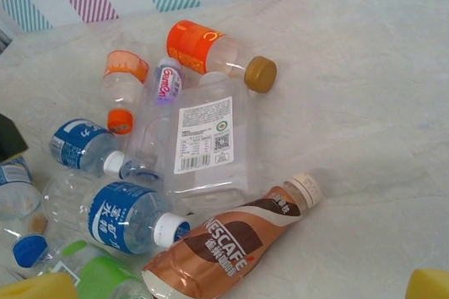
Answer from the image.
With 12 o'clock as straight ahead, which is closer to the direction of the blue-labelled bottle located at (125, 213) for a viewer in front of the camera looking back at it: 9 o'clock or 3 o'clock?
3 o'clock

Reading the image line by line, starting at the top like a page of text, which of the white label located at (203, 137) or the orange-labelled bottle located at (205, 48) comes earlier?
the orange-labelled bottle

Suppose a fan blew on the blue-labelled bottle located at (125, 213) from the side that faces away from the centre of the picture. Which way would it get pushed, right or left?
right

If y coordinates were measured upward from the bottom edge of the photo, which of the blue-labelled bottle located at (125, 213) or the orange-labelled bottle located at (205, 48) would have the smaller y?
the blue-labelled bottle

